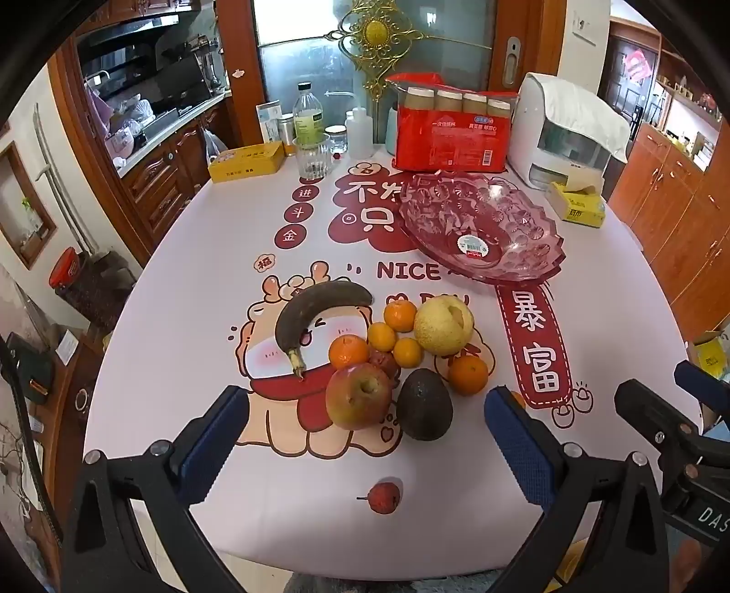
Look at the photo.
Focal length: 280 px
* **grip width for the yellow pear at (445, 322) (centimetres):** 6.5
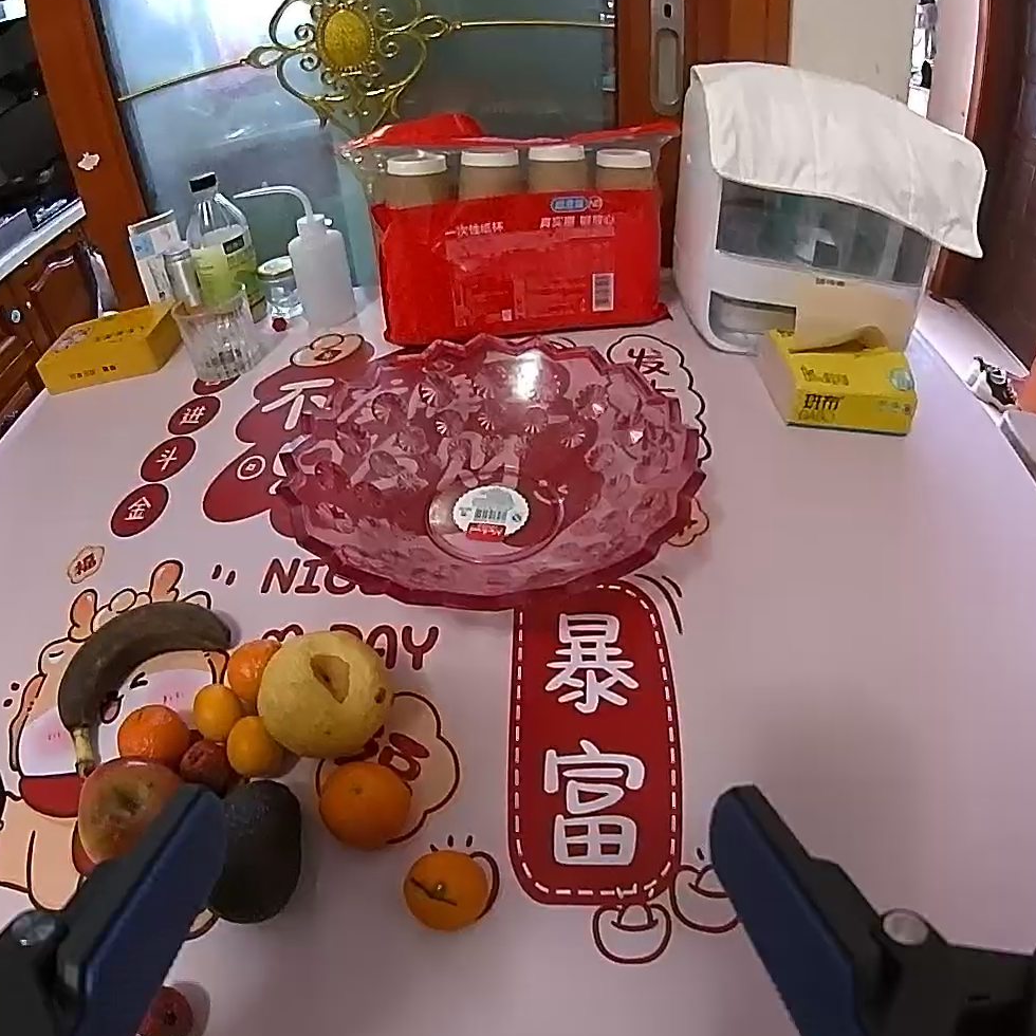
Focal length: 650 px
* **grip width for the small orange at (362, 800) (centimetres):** 4.5
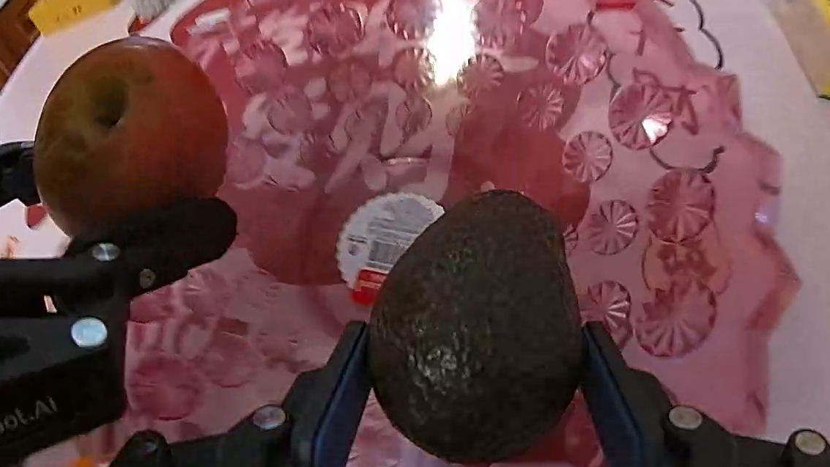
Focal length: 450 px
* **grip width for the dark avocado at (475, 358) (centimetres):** 5.3
